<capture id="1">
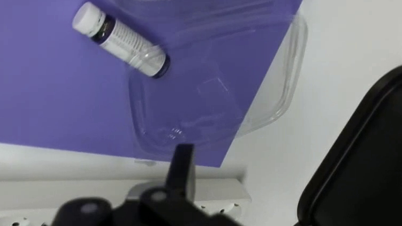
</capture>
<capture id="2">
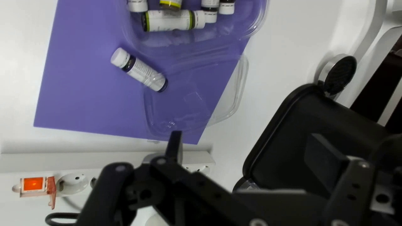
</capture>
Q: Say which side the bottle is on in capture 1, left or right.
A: left
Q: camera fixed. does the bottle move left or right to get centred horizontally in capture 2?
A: right
